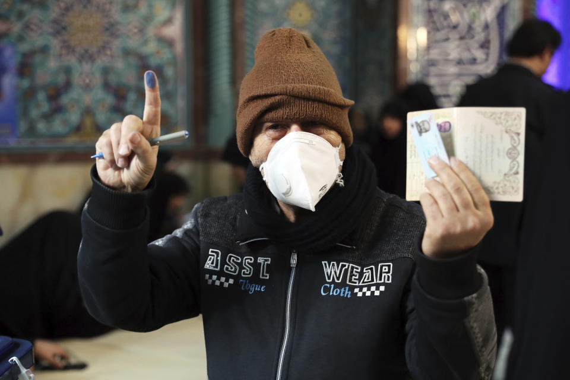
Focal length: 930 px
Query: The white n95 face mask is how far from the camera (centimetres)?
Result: 162 cm
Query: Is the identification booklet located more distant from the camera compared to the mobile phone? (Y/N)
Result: N
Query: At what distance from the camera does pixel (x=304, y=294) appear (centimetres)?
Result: 165 cm
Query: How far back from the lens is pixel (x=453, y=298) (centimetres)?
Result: 141 cm
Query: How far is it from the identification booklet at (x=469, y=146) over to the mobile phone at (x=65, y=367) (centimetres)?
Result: 165 cm
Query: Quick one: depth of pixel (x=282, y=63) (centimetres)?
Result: 169 cm
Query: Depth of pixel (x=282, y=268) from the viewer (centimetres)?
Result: 169 cm
